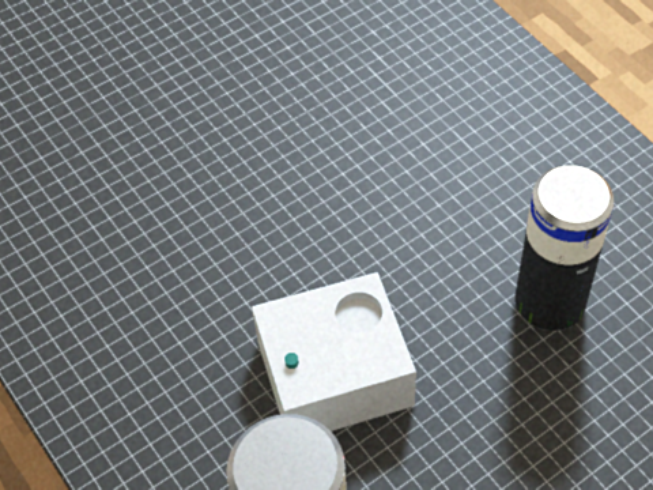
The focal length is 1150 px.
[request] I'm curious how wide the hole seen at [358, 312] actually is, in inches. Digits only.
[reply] 1.3
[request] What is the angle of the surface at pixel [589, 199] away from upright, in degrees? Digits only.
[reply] 90
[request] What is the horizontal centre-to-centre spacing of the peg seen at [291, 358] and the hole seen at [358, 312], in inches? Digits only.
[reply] 2.3
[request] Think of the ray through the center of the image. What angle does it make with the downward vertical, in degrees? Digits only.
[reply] 35
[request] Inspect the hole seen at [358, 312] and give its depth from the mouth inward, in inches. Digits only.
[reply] 0.3
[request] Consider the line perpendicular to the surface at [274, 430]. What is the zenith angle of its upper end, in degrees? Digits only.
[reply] 0
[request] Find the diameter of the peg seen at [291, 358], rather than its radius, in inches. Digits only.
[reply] 0.4
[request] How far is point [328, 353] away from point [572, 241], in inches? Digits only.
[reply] 7.0
